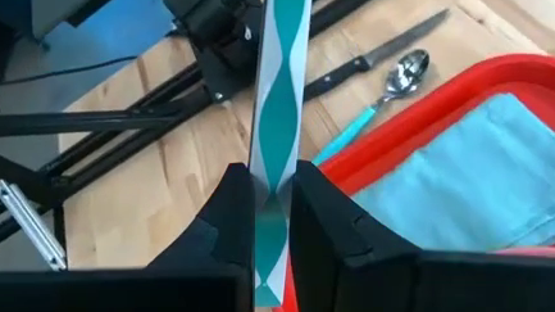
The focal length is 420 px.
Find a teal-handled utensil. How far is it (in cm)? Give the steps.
Location: (368, 114)
Endpoints: (344, 147), (427, 52)
Span in the image = √((427 − 344)² + (147 − 52)²) = 126 px
Actual span ≈ 13.6 cm
Depth = focal length × actual span ÷ span in the image = 420 × 13.6 ÷ 126 = 45.3 cm
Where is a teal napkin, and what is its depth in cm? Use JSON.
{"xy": [494, 173], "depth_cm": 36.9}
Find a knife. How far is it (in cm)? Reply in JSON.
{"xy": [380, 57], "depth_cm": 49.3}
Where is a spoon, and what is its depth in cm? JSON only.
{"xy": [403, 77], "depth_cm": 45.7}
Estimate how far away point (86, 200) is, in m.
0.617
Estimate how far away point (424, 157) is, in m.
0.405
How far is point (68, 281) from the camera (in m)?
0.035
